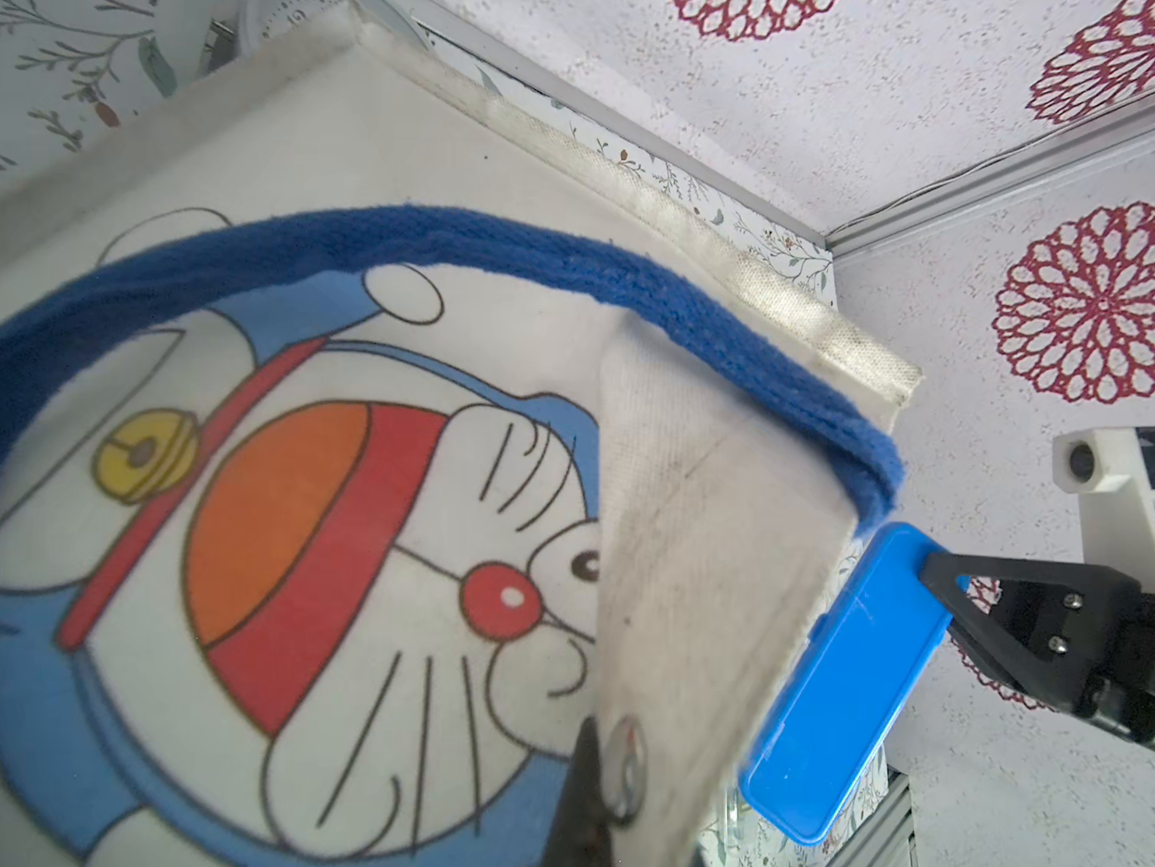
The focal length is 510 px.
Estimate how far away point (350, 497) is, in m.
0.113
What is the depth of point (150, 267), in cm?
10.5
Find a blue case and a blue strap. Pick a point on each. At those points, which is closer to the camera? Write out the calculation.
Blue case: pixel (879, 633), depth ≈ 26.4 cm
Blue strap: pixel (506, 243), depth ≈ 11.6 cm
Compare the depths: 11.6 < 26.4
Closer: blue strap
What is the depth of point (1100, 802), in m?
0.588
